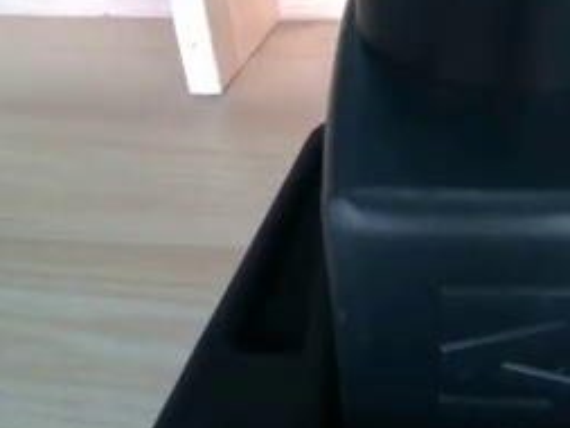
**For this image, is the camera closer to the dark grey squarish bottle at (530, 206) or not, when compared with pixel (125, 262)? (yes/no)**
yes

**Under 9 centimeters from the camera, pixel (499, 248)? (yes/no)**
yes

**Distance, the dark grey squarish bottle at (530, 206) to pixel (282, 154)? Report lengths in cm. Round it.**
26 centimeters

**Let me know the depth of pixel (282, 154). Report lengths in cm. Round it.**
32 centimeters

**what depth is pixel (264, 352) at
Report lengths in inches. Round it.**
3 inches

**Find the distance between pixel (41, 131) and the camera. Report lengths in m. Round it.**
0.37 meters

